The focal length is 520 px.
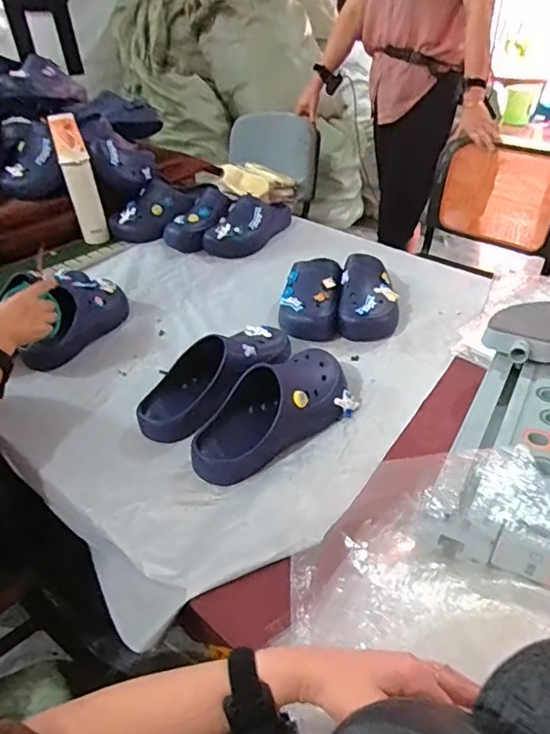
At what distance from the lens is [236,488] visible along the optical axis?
27.67 inches

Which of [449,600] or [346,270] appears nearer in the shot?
[449,600]

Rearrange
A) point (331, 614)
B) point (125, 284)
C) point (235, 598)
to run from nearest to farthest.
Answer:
1. point (331, 614)
2. point (235, 598)
3. point (125, 284)

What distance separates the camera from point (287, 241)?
139.9 cm

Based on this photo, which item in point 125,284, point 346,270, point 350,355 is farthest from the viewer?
point 125,284

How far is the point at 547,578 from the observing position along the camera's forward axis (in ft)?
1.670

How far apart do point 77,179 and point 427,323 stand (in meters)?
0.914

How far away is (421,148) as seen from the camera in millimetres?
2088

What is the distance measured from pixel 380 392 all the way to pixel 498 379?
0.621 ft

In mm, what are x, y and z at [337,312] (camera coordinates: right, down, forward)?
(121, -99, 997)

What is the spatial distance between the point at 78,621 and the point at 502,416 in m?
0.937

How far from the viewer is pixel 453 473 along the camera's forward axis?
59.1 cm

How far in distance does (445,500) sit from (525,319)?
1.377 feet

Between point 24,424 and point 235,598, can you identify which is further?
point 24,424

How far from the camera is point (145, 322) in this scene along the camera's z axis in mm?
1087

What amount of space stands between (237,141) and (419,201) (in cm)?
84.1

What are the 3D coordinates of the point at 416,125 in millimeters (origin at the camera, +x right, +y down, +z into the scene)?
(537, -893, 2037)

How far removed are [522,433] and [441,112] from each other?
1692 millimetres

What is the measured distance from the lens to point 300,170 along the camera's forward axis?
8.134ft

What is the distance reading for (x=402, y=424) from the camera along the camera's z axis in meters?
0.793

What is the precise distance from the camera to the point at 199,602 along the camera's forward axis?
1.837 ft

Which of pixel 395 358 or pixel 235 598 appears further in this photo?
pixel 395 358

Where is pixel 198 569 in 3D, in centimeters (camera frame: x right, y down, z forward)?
(-8.9, 23.9, 58.8)
